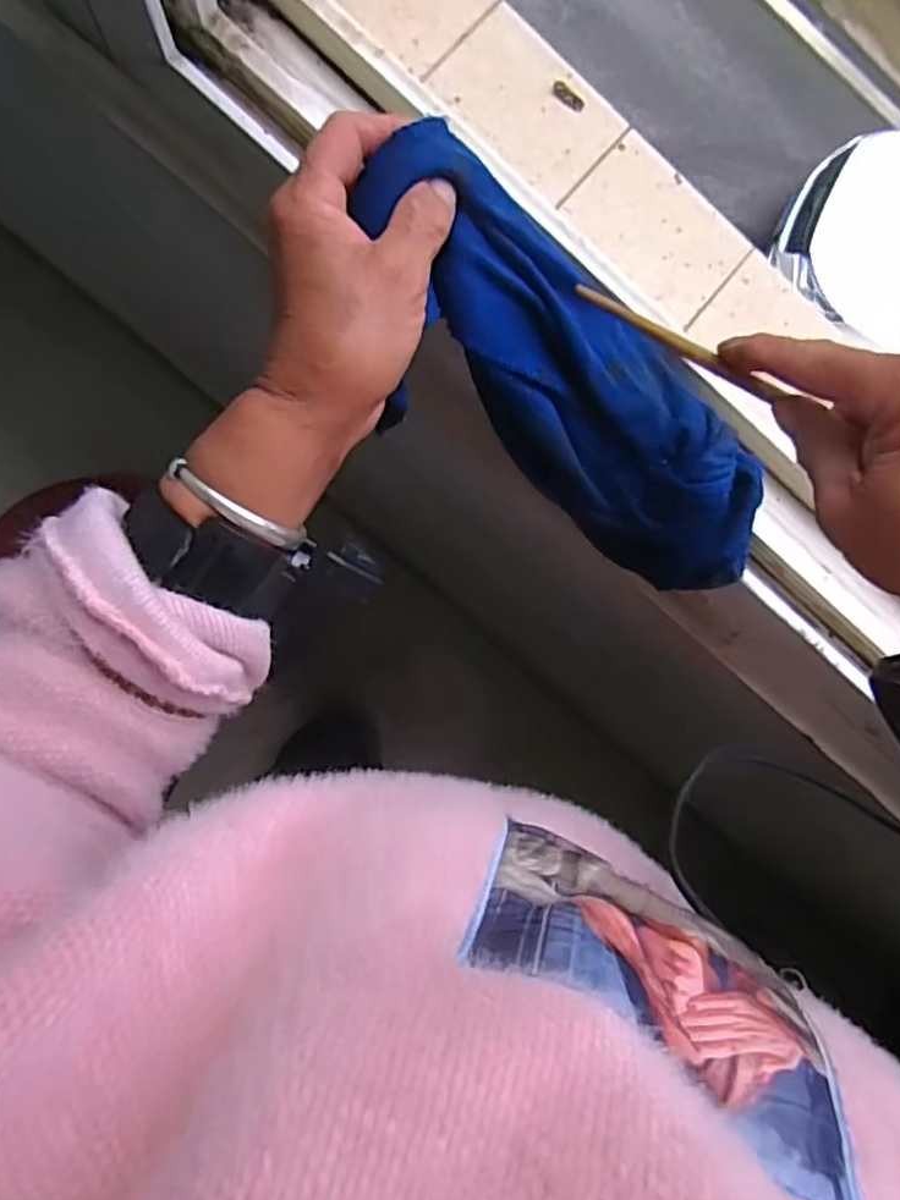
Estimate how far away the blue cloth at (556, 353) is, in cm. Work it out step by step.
Endpoints: (361, 169), (743, 568)
Real size: about 25.8 cm
Apparent size = sqrt((743 - 361)^2 + (568 - 169)^2) = 552 px
Focal length: about 760 px
Distance = focal length * real size / apparent size = 760 * 25.8 / 552 = 35.5 cm
